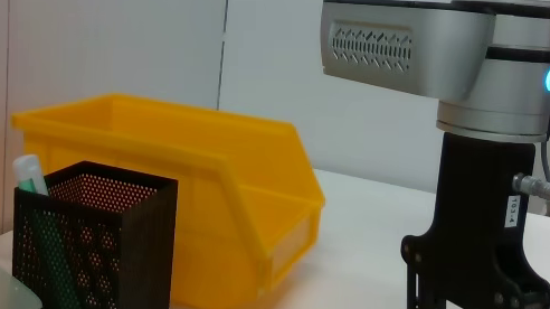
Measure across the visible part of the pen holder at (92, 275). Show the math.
Actual size ≈ 9.6 cm
Edges: (13, 264), (171, 269)
Size in pixels = sqrt((171 - 13)^2 + (269 - 264)^2) = 158 px
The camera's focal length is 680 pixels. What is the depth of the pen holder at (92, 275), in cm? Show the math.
Distance = focal length * actual size / size in pixels = 680 * 9.6 / 158 = 41.3 cm
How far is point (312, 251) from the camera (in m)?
0.622
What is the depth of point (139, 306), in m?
0.403
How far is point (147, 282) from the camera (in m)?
0.408
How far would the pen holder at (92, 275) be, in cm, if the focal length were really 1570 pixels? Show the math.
Distance = focal length * actual size / size in pixels = 1570 * 9.6 / 158 = 95.4 cm
